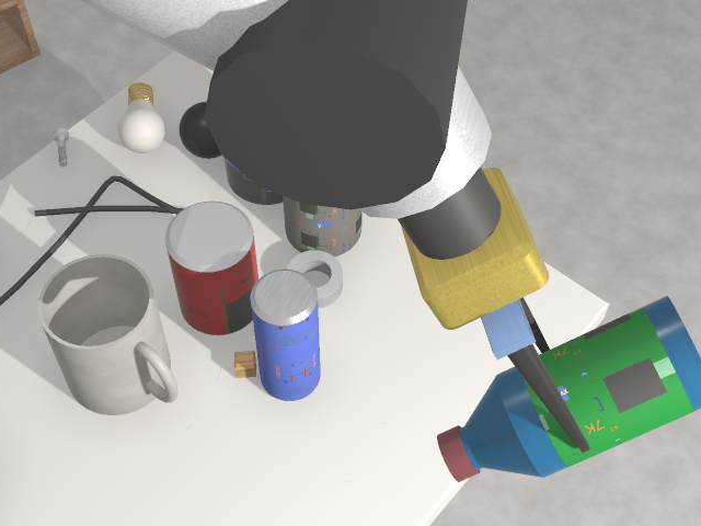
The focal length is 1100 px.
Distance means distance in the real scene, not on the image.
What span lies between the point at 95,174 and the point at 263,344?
1.055 feet

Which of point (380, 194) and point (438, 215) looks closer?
point (380, 194)

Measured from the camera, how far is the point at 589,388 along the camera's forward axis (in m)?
0.594

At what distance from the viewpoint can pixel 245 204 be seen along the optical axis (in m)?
1.091

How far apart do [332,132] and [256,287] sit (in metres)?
0.464

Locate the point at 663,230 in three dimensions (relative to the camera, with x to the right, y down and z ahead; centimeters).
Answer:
(64.2, -6.6, 224.7)

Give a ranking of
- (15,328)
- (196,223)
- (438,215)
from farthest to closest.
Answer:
1. (15,328)
2. (196,223)
3. (438,215)

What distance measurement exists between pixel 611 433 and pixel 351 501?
362 millimetres

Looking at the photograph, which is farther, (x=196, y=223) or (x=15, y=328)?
(x=15, y=328)

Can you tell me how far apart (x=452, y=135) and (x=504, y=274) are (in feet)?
0.264

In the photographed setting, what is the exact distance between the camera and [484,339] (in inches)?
39.53

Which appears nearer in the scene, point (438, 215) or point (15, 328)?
point (438, 215)

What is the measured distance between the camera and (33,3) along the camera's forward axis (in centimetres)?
261.4

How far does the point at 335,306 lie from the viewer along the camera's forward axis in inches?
40.30

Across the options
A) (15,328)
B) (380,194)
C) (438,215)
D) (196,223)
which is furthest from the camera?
(15,328)

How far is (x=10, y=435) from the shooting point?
0.948 meters

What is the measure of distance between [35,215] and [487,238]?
676 mm

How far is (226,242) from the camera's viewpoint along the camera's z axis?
0.929m

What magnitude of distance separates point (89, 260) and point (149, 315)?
0.076m

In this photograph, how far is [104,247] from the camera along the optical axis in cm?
106.1

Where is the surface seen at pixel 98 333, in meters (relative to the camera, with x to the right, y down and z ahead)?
(-0.227, 0.064, 1.001)

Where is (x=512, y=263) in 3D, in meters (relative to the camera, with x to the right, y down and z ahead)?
(0.073, 0.000, 0.500)

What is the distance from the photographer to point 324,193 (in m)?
0.453
